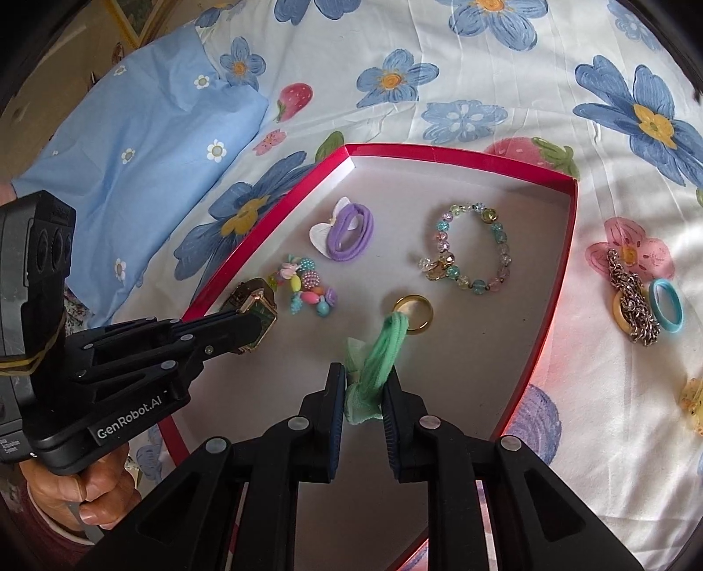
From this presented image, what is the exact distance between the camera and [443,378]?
12.1cm

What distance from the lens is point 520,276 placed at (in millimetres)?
129

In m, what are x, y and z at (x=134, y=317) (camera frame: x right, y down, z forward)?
(-0.366, 0.028, 0.334)

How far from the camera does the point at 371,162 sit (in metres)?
0.232

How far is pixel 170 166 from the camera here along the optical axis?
1.336 feet

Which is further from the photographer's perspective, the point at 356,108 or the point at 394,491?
the point at 356,108

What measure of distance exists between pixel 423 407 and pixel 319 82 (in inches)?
22.33

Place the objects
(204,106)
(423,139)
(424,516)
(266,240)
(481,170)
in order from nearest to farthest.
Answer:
(424,516) < (481,170) < (266,240) < (423,139) < (204,106)

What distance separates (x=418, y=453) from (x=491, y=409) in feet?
0.171

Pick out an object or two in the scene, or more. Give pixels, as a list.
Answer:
- gold ring (413, 314)
- green hair tie (374, 365)

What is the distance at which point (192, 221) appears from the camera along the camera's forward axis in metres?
0.407

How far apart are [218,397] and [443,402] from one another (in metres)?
0.150

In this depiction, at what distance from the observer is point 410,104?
306 millimetres

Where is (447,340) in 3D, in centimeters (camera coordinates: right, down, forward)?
(4.6, 2.0, 13.1)

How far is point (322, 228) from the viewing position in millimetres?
185

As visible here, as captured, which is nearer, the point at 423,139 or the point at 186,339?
the point at 186,339

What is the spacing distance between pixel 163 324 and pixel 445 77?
0.456 metres

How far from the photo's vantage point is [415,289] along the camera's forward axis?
0.154 metres
